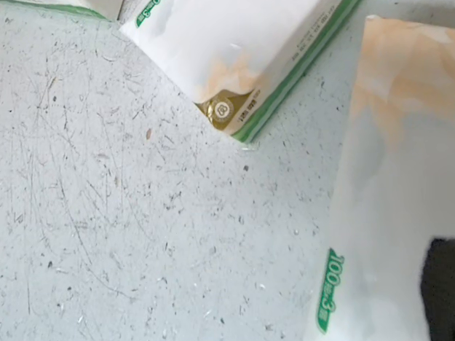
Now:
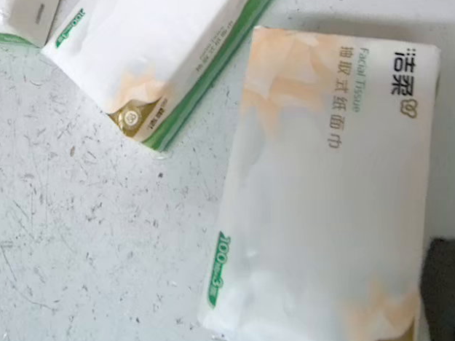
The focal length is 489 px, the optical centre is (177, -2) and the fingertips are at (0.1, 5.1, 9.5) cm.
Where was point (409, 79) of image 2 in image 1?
out of view
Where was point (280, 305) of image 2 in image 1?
out of view
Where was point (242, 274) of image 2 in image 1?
[359, 300]
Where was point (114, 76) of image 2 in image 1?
[203, 62]
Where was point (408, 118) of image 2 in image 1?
out of view
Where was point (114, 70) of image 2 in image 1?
[203, 56]
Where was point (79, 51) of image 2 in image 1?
[162, 32]
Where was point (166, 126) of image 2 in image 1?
[256, 118]
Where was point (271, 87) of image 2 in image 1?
[392, 88]
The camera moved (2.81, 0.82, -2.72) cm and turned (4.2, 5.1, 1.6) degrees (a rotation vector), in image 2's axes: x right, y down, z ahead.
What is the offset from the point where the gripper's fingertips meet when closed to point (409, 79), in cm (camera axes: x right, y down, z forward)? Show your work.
In image 1: out of view, so can't triangulate
Estimated depth ≈ 22.3 cm
Right of the camera ≈ 10.6 cm
Down from the camera ≈ 3.4 cm
Offset = (right, down, depth) - fingertips = (10.6, 3.4, 22.3) - (0.1, 5.1, 9.5) = (10.5, -1.7, 12.8) cm
Would closing now pinch that exact spot? no
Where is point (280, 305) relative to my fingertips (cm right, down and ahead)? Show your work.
In image 1: out of view, so can't triangulate
Estimated depth ≈ 20.3 cm
Right of the camera ≈ 4.3 cm
Down from the camera ≈ 11.9 cm
Offset = (right, down, depth) - fingertips = (4.3, 11.9, 20.3) - (0.1, 5.1, 9.5) = (4.2, 6.8, 10.8) cm
Would closing now pinch that exact spot? no
